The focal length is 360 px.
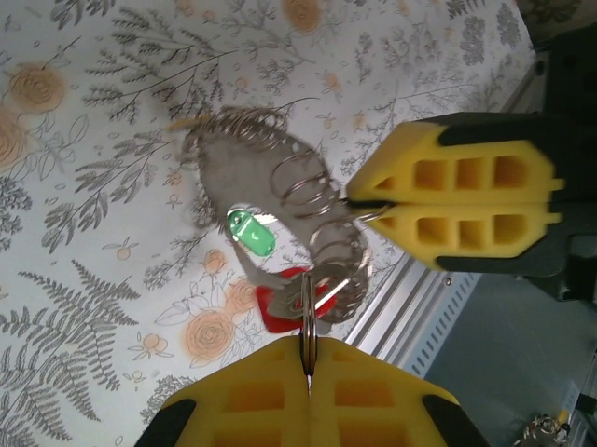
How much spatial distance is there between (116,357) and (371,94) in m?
0.325

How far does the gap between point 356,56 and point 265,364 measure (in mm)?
351

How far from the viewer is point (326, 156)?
0.343 meters

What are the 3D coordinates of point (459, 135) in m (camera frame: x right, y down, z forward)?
(0.048, -0.027, 0.111)

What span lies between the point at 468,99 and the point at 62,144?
0.445m

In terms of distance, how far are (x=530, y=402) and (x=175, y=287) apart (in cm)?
57.3

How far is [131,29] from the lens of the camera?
252 mm

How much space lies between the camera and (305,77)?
329mm

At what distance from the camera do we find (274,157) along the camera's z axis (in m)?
0.139

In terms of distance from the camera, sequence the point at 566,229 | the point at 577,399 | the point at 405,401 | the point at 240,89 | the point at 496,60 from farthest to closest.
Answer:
the point at 577,399
the point at 496,60
the point at 240,89
the point at 566,229
the point at 405,401

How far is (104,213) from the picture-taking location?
245 millimetres

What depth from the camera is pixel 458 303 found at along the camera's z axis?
0.454m

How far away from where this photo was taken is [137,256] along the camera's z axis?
25.7 centimetres

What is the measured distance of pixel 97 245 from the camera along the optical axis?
9.56 inches

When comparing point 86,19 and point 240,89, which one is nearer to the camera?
point 86,19

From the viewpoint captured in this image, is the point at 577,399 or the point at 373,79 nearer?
the point at 373,79

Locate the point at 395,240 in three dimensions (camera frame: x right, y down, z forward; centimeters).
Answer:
(3.3, 0.6, 12.9)

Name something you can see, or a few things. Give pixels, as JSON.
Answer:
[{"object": "flat grey metal tag", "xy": [229, 178]}]
